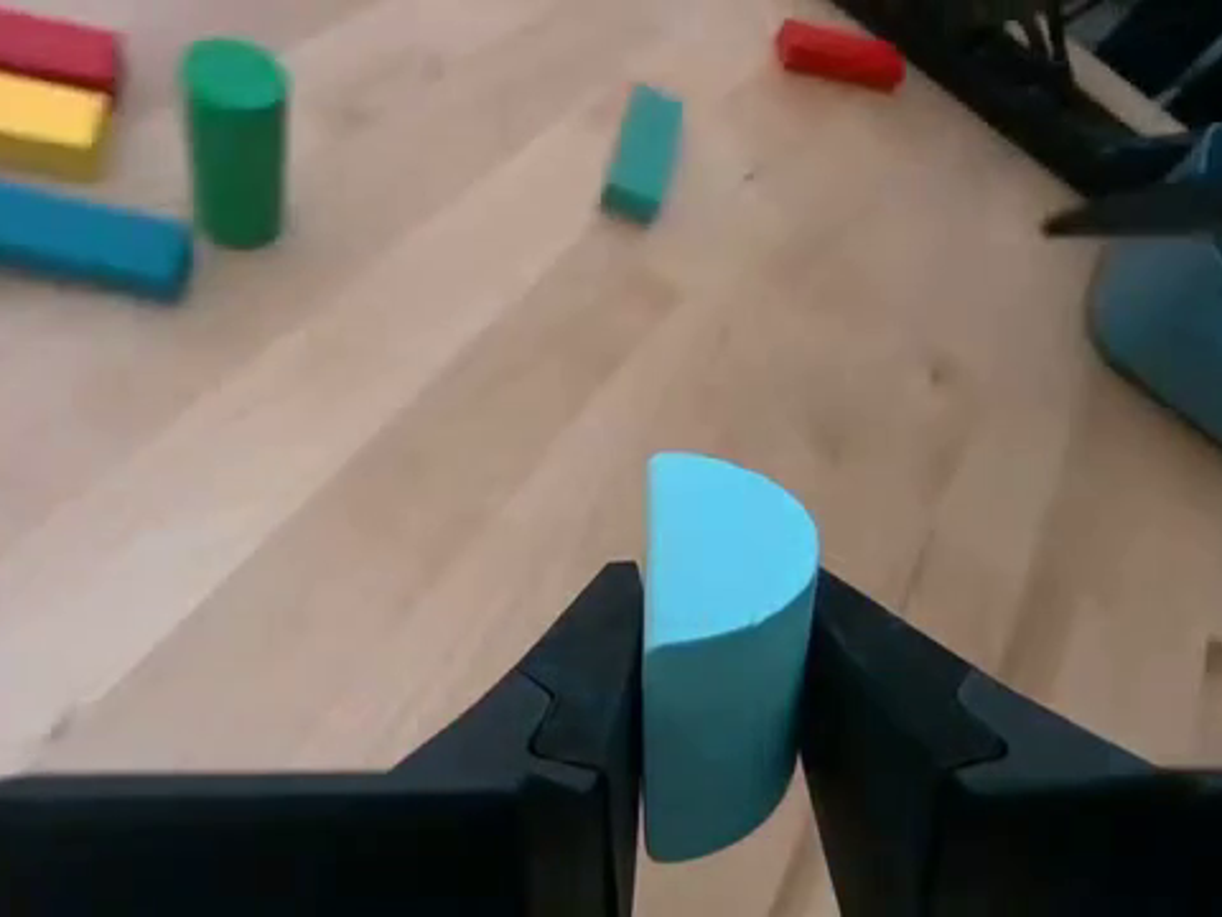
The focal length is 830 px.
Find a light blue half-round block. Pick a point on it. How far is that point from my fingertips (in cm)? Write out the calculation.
Where the fingertips would meet: at (704, 611), depth ≈ 11.0 cm
Light blue half-round block: at (716, 638), depth ≈ 7.4 cm
Ahead = object depth - fingertip depth = 7.4 - 11.0 = -3.6 cm
Right of the fingertips ≈ -0.2 cm
Down from the fingertips ≈ -0.4 cm
Distance = sqrt(ahead^2 + right^2 + down^2) = sqrt((-3.6)^2 + (-0.2)^2 + (-0.4)^2) = 3.6 cm
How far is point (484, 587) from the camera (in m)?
0.261
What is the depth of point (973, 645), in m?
0.321
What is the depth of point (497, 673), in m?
0.251
